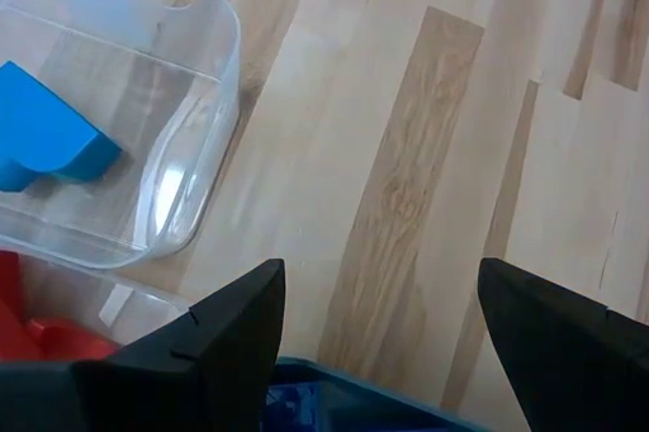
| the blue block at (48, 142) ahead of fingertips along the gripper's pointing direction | 11.6 centimeters. |
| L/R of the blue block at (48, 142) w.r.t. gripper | Left. |
